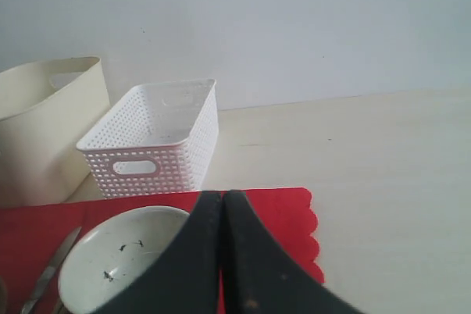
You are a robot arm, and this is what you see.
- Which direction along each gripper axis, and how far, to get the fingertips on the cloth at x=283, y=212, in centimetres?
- 7.2 cm right, 17.8 cm down, 25.7 cm forward.
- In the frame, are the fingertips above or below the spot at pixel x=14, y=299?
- Above.
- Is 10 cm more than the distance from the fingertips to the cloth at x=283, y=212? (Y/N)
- N.
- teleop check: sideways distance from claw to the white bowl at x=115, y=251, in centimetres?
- 10.6 cm left.
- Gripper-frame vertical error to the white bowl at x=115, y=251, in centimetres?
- 19.9 cm down.
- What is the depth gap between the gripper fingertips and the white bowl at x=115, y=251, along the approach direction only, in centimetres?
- 22.2 cm.
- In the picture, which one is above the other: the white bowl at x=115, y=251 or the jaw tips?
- The jaw tips.
